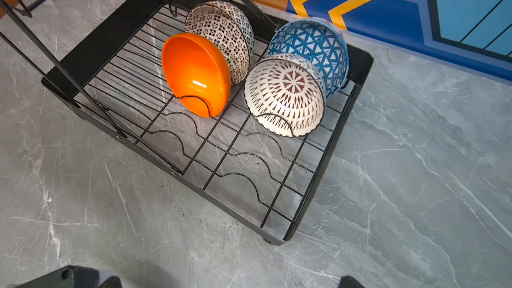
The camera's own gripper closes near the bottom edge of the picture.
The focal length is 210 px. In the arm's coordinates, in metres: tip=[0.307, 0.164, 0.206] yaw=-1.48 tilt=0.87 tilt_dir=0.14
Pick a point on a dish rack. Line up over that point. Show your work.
Dish rack: pixel (363, 61)
Going straight down, the gripper lands at: (239, 269)
Error right in the picture ~ 0.189 m
Error up in the picture ~ 0.262 m
Picture right, in the arm's axes = (cos(yaw), sin(yaw)) = (cos(-1.48), sin(-1.48)) = (0.091, -0.996)
Picture up, in the arm's axes = (-sin(yaw), cos(yaw)) = (0.996, 0.091)
Move = error right * picture right + error up * picture up = 0.189 * (0.091, -0.996) + 0.262 * (0.996, 0.091) = (0.278, -0.164) m
New position = tip + move = (0.307, 0.164) + (0.278, -0.164) = (0.585, 0.000) m
Distance to move = sqrt(0.278**2 + (-0.164)**2) = 0.323 m
Already lined up (within 0.02 m)? 0.323 >= 0.02, so no
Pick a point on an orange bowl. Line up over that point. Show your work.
Orange bowl: pixel (197, 72)
Going straight down, the gripper lands at: (239, 269)
Error right in the picture ~ -0.060 m
Error up in the picture ~ 0.261 m
Picture right, in the arm's axes = (cos(yaw), sin(yaw)) = (cos(-1.48), sin(-1.48)) = (0.091, -0.996)
Picture up, in the arm's axes = (-sin(yaw), cos(yaw)) = (0.996, 0.091)
Move = error right * picture right + error up * picture up = -0.060 * (0.091, -0.996) + 0.261 * (0.996, 0.091) = (0.254, 0.084) m
New position = tip + move = (0.307, 0.164) + (0.254, 0.084) = (0.561, 0.248) m
Distance to move = sqrt(0.254**2 + 0.084**2) = 0.268 m
Already lined up (within 0.02 m)? 0.268 >= 0.02, so no
